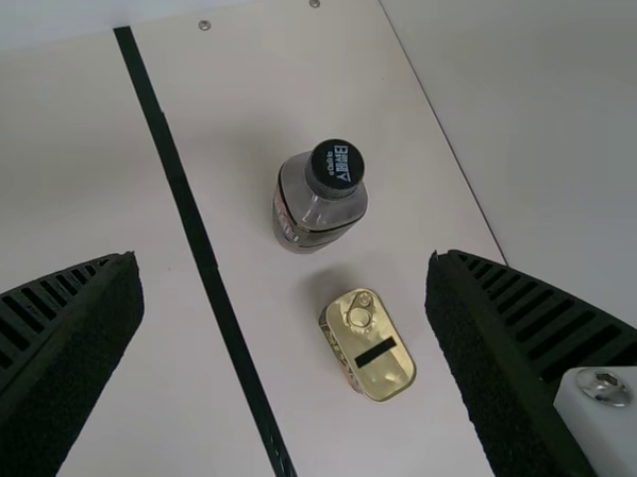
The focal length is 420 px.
### How far does the camera sit from the point at (110, 459)?
36.0 cm

### As seen in the photo, which lies farther from the camera: the point at (619, 292) or the point at (35, 292)?
the point at (619, 292)

### As seen in the photo, which lies farther from the camera: the point at (381, 24) or the point at (481, 98)?
the point at (381, 24)

### What depth does the camera see the point at (66, 101) at?
42.8 cm

### Along the viewing direction, how far away is the point at (556, 246)?
41.2 cm

